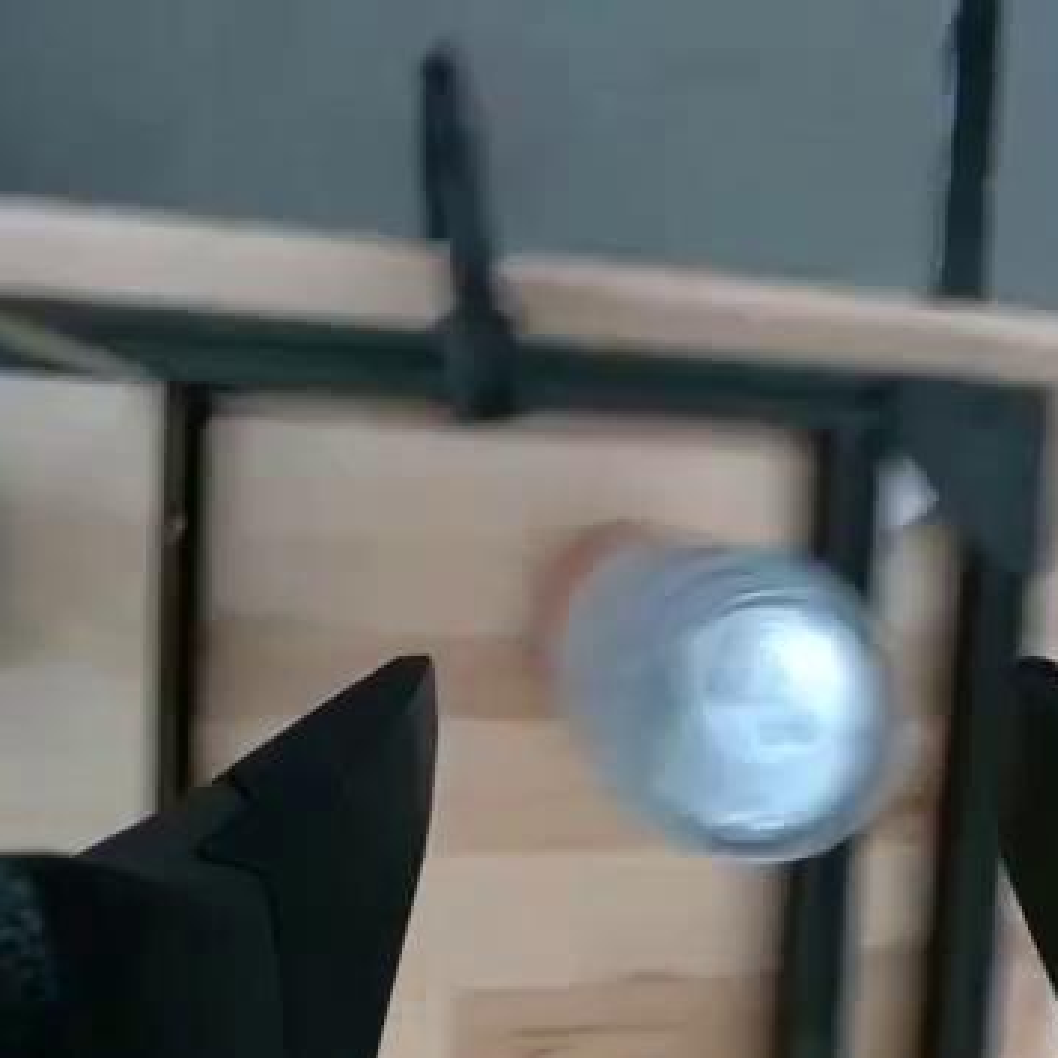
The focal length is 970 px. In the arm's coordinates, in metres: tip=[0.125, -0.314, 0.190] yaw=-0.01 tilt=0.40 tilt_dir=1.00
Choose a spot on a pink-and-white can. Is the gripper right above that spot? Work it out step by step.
Pink-and-white can: pixel (725, 686)
Spot straight below the gripper: (536, 593)
Offset right in the picture ≈ 0.023 m
Offset up in the picture ≈ -0.011 m
Picture right, in the arm's axes = (cos(yaw), sin(yaw)) = (cos(-0.01), sin(-0.01)) = (1.000, -0.010)
Picture up, in the arm's axes = (-sin(yaw), cos(yaw)) = (0.010, 1.000)
Move = offset right × picture right + offset up × picture up = 0.023 × (1.000, -0.010) + (-0.011) × (0.010, 1.000) = (0.023, -0.011) m
Goal = tip + move = (0.125, -0.314) + (0.023, -0.011) = (0.148, -0.325) m
Distance to move = √(0.023² + (-0.011)²) = 0.025 m
Lined up (within 0.02 m)? 0.025 ≥ 0.02, so no
